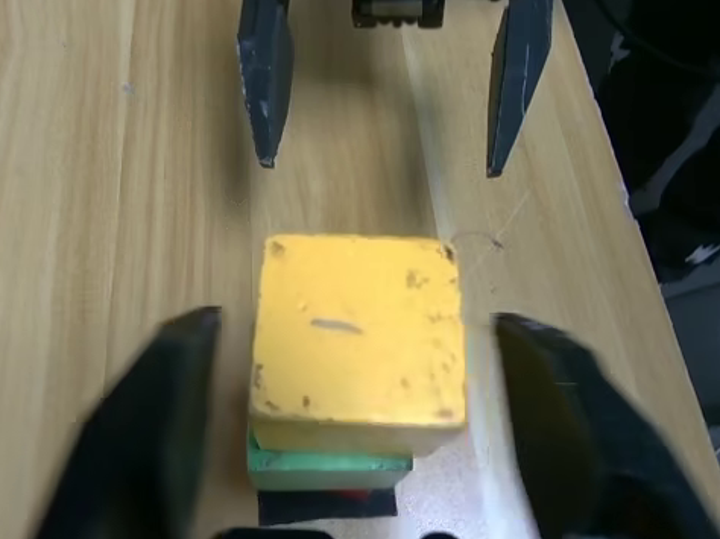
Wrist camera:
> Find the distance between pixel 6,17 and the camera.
about 12.2 inches
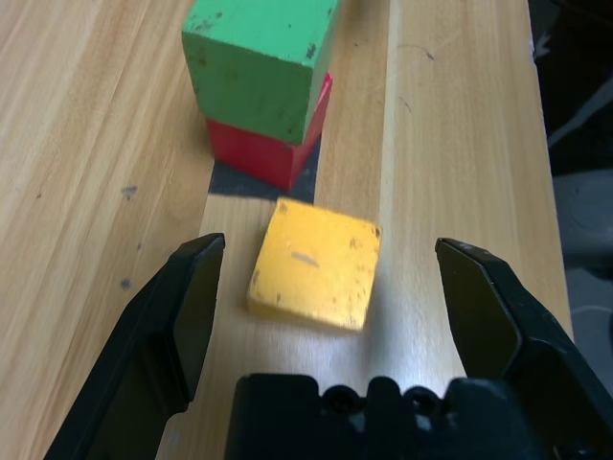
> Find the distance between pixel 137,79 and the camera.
about 7.7 inches
